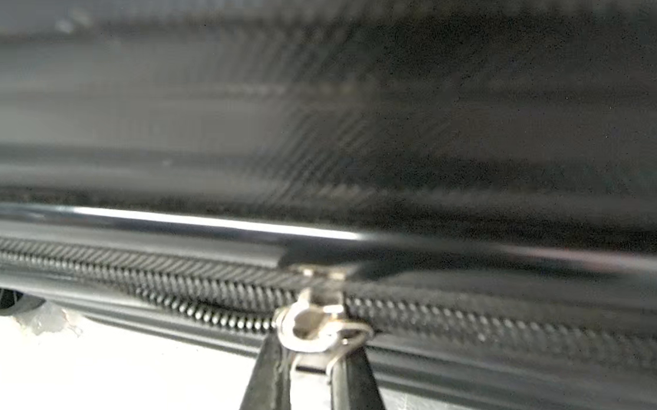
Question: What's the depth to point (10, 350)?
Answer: About 21.7 cm from the camera.

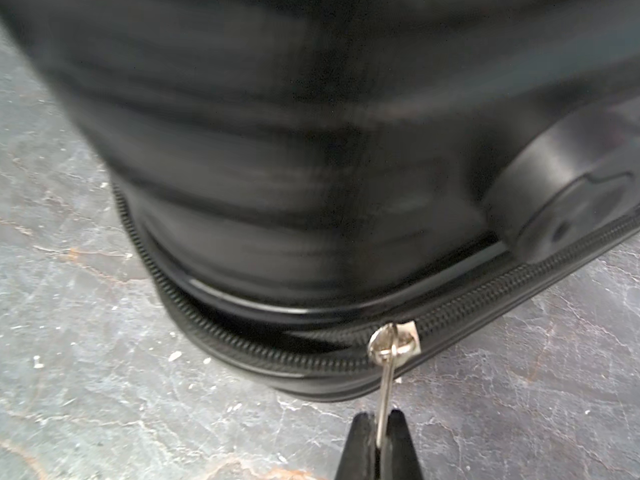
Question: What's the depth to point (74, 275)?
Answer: About 25.4 cm from the camera.

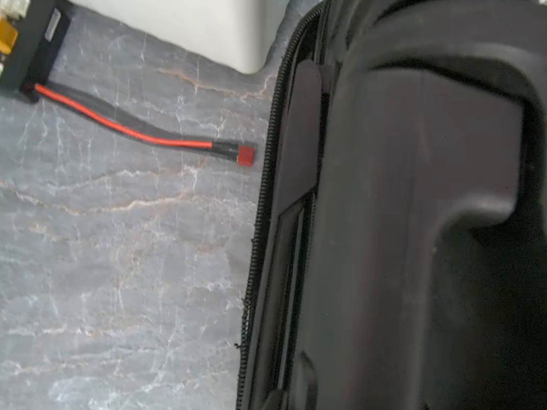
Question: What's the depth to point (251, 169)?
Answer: About 26.9 cm from the camera.

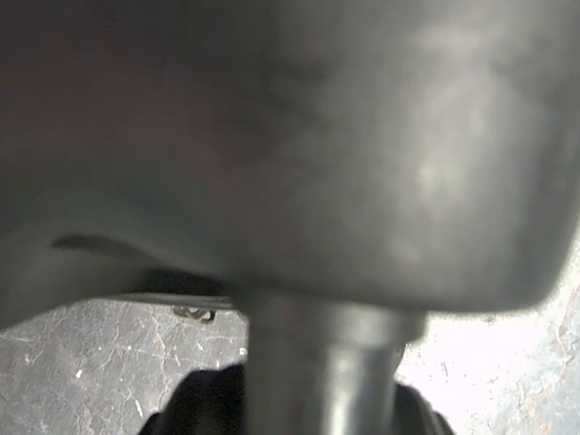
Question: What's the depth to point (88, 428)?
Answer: About 26.5 cm from the camera.

